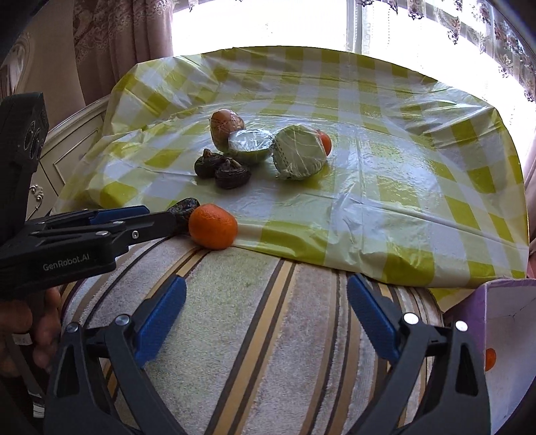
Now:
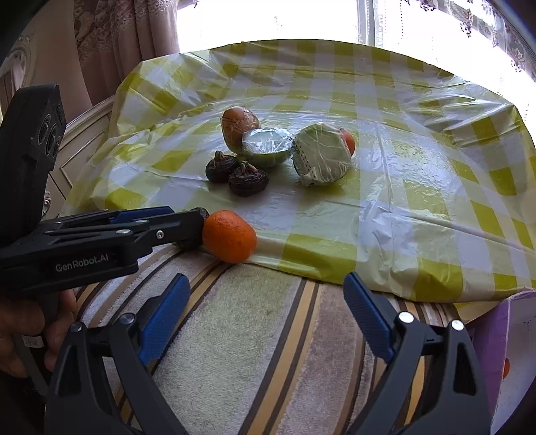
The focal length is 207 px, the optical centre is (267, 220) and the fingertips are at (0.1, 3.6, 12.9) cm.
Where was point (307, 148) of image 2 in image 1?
[285, 146]
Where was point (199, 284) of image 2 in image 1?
[186, 262]
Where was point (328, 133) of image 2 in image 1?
[305, 133]
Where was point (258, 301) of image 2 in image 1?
[239, 275]
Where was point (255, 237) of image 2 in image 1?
[236, 225]
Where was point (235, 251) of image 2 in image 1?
[217, 238]
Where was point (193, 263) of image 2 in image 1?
[181, 244]
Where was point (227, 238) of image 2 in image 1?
[210, 228]
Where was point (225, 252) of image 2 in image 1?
[209, 240]
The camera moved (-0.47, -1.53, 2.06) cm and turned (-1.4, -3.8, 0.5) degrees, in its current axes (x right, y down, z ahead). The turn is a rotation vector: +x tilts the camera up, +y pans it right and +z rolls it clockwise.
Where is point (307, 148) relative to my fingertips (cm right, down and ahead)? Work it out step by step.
In image 1: (285, 146)
Lens distortion: small
Corrected for the turn = (285, 146) rotated by (1.4, 3.8, -0.5) degrees = (298, 139)
Shift in x = 298 - 307 = -9 px, too small to triangulate
Depth by eye ~ 18.2 cm
Right of the camera ~ 3.7 cm
Down from the camera ~ -6.7 cm
From the fingertips = (right, down, depth) - fingertips = (3.7, -6.7, 18.2) - (0.1, 3.6, 12.9) = (3.6, -10.3, 5.3) cm
If I closed now, would that point be between the fingertips? no
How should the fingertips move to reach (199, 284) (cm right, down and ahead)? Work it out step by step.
In image 1: (186, 262)
Lens distortion: small
Corrected for the turn = (186, 262) rotated by (1.4, 3.8, -0.5) degrees = (202, 256)
Shift in y = 256 - 284 = -28 px
Pixels from centre = 256 - 220 = 36 px
Depth = (focal length * move down - pixels from centre * move ahead) / shift = (207 * (-1.53) - 36 * 2.06) / (-28) = (-316.71 - 74.16) / (-28) = -390.87 / (-28) = 14.0 cm
Right of the camera ~ -4.9 cm
Down from the camera ~ 4.7 cm
From the fingertips = (right, down, depth) - fingertips = (-4.9, 4.7, 14.0) - (0.1, 3.6, 12.9) = (-5.0, 1.1, 1.1) cm
If I closed now, would that point be between the fingertips? no
